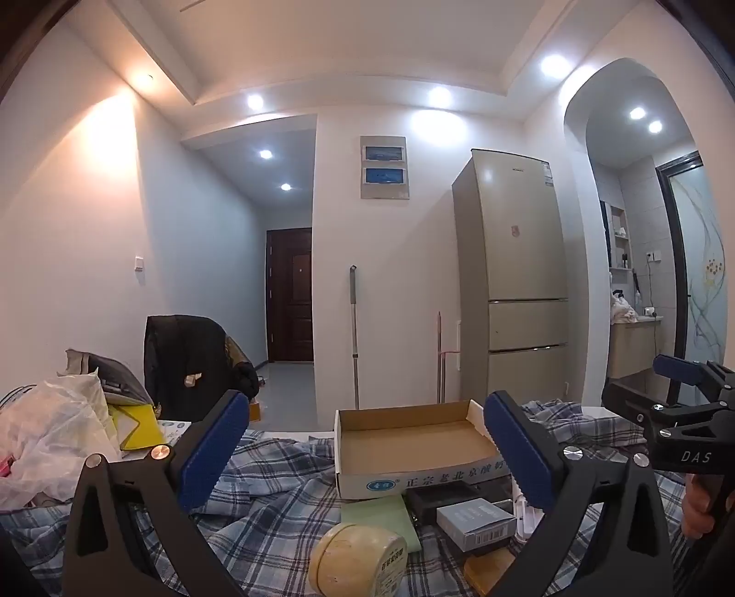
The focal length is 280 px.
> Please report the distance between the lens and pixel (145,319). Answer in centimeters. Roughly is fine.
157 centimeters.
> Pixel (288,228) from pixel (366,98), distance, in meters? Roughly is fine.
2.92 meters.
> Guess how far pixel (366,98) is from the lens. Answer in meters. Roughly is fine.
1.66 meters.
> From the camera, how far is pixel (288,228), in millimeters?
4284 millimeters.
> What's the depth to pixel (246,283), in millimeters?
3595 millimeters.
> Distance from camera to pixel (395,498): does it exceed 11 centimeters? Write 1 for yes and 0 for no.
1
